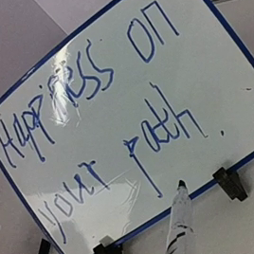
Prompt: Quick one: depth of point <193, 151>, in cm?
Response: 31.2 centimetres

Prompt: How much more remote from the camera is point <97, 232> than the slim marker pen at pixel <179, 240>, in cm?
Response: 25.0 centimetres

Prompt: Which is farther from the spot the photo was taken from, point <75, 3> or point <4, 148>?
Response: point <75, 3>

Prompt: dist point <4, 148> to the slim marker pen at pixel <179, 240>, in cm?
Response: 31.4 centimetres

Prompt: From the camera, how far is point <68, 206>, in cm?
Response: 36.1 centimetres

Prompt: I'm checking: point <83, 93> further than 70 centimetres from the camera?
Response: no

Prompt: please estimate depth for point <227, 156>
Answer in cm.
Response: 30.2 centimetres

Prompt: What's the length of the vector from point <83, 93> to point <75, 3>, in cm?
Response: 58.8 centimetres

